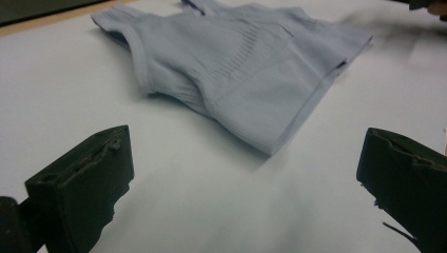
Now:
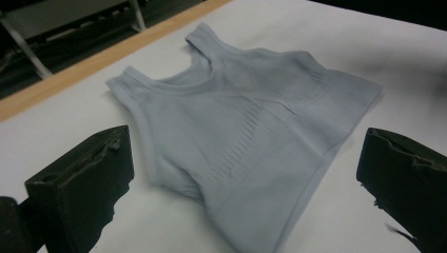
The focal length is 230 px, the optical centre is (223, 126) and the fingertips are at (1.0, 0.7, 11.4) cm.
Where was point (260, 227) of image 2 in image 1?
[263, 120]
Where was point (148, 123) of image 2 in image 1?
[139, 35]
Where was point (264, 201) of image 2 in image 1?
[266, 102]
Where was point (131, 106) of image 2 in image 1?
[119, 28]
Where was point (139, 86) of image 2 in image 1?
[129, 17]
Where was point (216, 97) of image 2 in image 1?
[213, 20]
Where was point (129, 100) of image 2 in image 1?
[117, 24]
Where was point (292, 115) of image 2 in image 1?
[291, 37]
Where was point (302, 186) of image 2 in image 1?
[303, 98]
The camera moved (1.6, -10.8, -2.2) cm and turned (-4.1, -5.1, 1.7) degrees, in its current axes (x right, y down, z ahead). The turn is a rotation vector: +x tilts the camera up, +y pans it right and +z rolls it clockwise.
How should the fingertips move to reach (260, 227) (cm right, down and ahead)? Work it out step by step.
In image 1: (263, 120)
Lens distortion: small
Without the rotation = (263, 120) rotated by (4.1, 5.1, -1.7) degrees = (284, 102)
Disparity in y = 102 - 227 = -125 px
Pixels from centre = 102 - 126 = -24 px
Depth = (focal length * move down - pixels from centre * move ahead) / disparity = (230 * (-10.8) - (-24) * (-2.2)) / (-125) = (-2484 - 52.8) / (-125) = -2536.8 / (-125) = 20.3 cm
Right of the camera = (x - centre x) * depth / focal length = (260 - 223) * 20.3 / 230 = 3.3 cm
Down from the camera = (y - centre y) * depth / focal length = (227 - 126) * 20.3 / 230 = 8.9 cm
Offset = (right, down, depth) - fingertips = (3.3, 8.9, 20.3) - (1.0, 0.7, 11.4) = (2.3, 8.2, 8.9) cm
Between the fingers? no
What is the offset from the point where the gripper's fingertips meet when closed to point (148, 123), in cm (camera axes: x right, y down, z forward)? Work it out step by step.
In image 1: (139, 35)
Lens distortion: small
Without the rotation = (139, 35) rotated by (4.1, 5.1, -1.7) degrees = (156, 21)
Disparity in y = 21 - 123 = -102 px
Pixels from centre = 21 - 126 = -105 px
Depth = (focal length * move down - pixels from centre * move ahead) / disparity = (230 * (-10.8) - (-105) * (-2.2)) / (-102) = (-2484 - 231) / (-102) = -2715 / (-102) = 26.6 cm
Right of the camera = (x - centre x) * depth / focal length = (148 - 223) * 26.6 / 230 = -8.7 cm
Down from the camera = (y - centre y) * depth / focal length = (123 - 126) * 26.6 / 230 = -0.3 cm
Offset = (right, down, depth) - fingertips = (-8.7, -0.3, 26.6) - (1.0, 0.7, 11.4) = (-9.7, -1.0, 15.2) cm
Between the fingers? no
